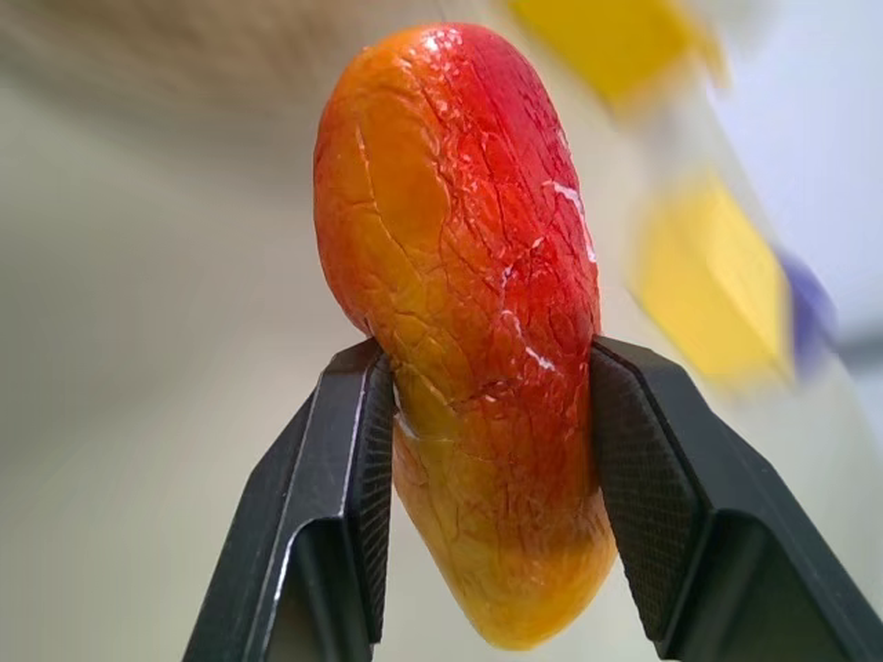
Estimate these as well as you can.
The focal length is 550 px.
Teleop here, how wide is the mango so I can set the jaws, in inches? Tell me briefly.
1.3 in or so.
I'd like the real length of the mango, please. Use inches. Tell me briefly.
Best guess, 4.0 in.
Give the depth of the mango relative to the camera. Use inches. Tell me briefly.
Depth: 3.0 in.
